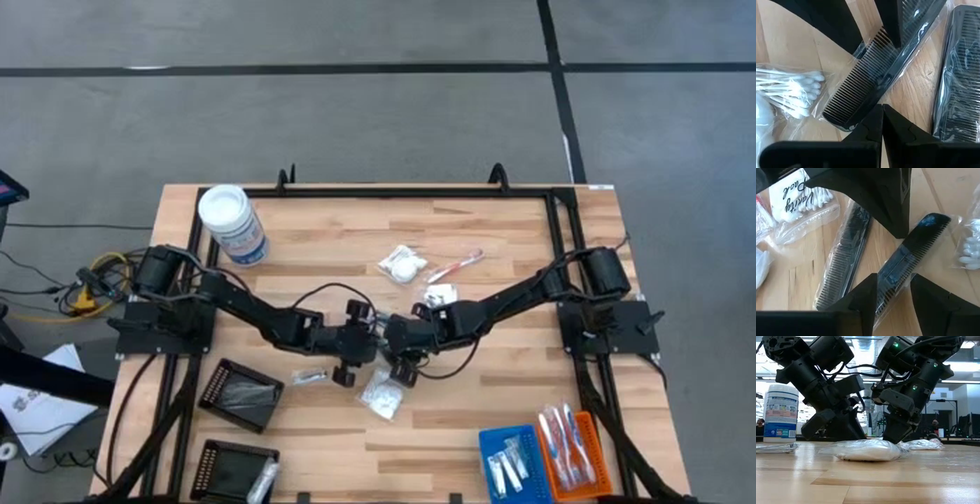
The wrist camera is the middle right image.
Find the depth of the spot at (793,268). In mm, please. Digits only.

185

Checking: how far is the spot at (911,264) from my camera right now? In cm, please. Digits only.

11.8

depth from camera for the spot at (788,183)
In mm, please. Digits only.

212

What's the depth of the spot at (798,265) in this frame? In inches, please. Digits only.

7.2

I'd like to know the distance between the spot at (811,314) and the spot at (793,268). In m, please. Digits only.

0.167

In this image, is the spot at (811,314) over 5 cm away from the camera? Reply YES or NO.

NO

